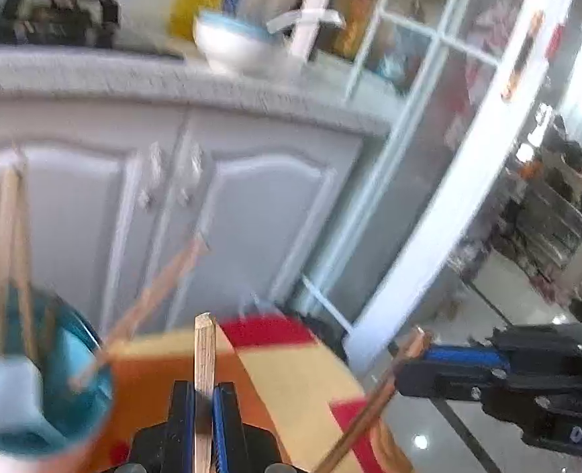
> Find out if the teal-rimmed cup @ 32,468 is farther than 8.5 cm from the camera
[1] No
[2] Yes
2
> i need the depth for the fork @ 366,418
[1] 32.6 cm
[2] 18.4 cm
[3] 102.5 cm
[4] 57.9 cm
2
> What's the distance to the spot at pixel 50,278 from the camera position?
[1] 58.5 cm
[2] 84.8 cm
[3] 40.4 cm
[4] 122.8 cm
1
> What's the depth of the spot at pixel 37,306 in this frame?
[1] 17.8 cm
[2] 26.0 cm
2
> Determine the distance from the fork @ 366,418 to the spot at pixel 482,319.
[1] 112.0 cm
[2] 55.2 cm
[3] 227.1 cm
3
> The spot at pixel 17,61 — depth?
[1] 75.8 cm
[2] 17.0 cm
[3] 35.9 cm
3
> Need to know if the spot at pixel 105,43 is further from the camera than the spot at pixel 156,235.
[1] Yes
[2] No
2
> Is it the spot at pixel 464,84 or the spot at pixel 482,319 that's farther from the camera?
[1] the spot at pixel 482,319
[2] the spot at pixel 464,84
1
